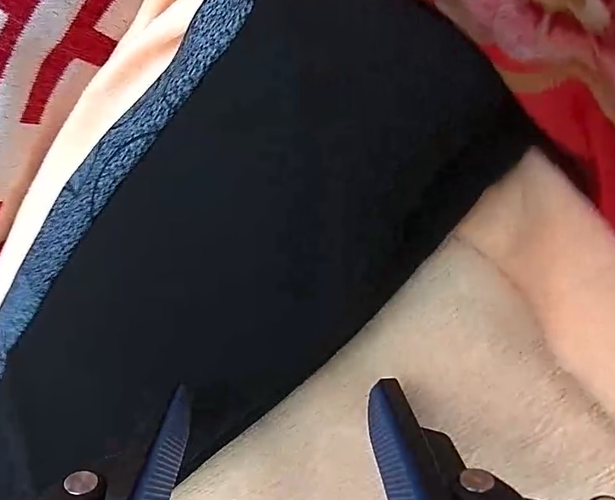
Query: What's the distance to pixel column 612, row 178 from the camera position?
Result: 7.8cm
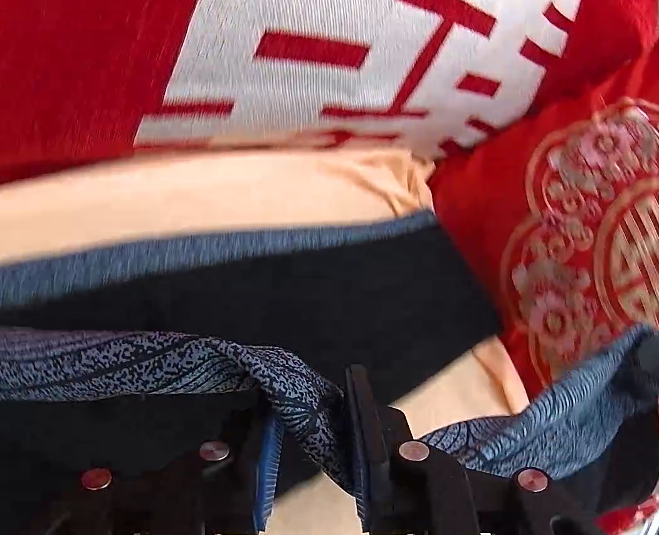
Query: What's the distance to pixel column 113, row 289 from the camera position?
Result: 19.3cm
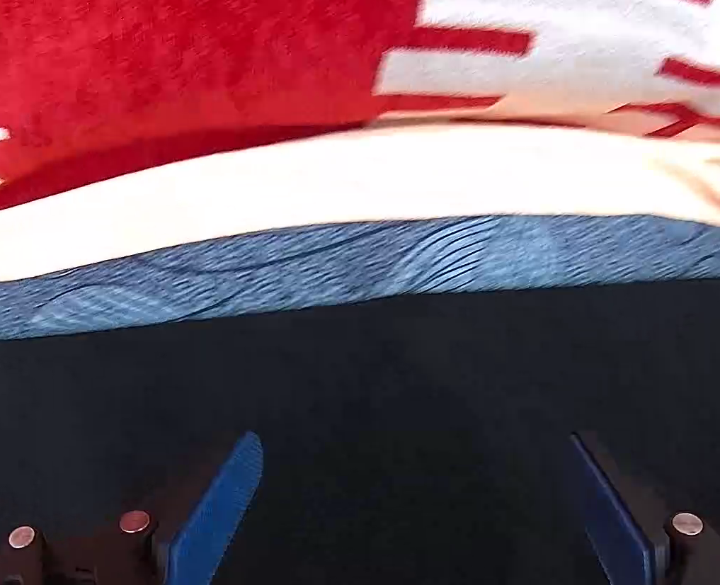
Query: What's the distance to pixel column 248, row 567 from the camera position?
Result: 11.6cm
